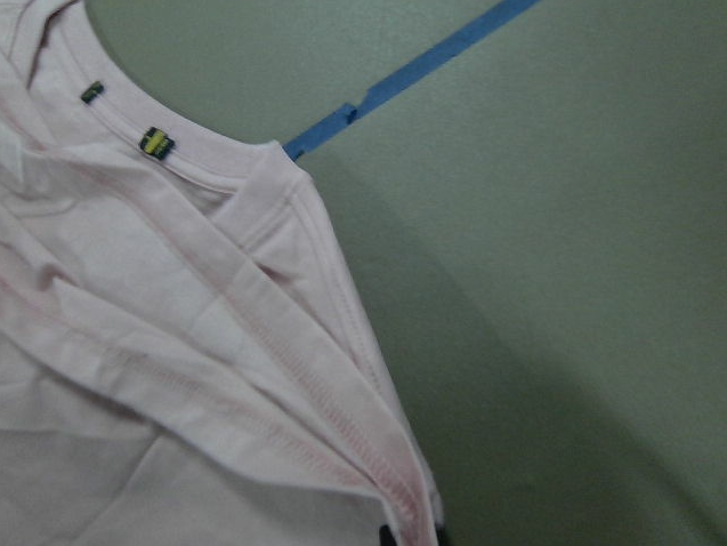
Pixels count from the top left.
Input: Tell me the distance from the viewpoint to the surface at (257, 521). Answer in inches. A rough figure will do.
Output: 8
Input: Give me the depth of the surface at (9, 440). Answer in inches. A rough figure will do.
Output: 9
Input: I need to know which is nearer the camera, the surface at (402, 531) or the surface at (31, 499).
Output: surface at (402, 531)
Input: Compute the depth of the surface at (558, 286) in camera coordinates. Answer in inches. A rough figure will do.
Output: 8
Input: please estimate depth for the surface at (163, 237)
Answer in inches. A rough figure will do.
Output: 9
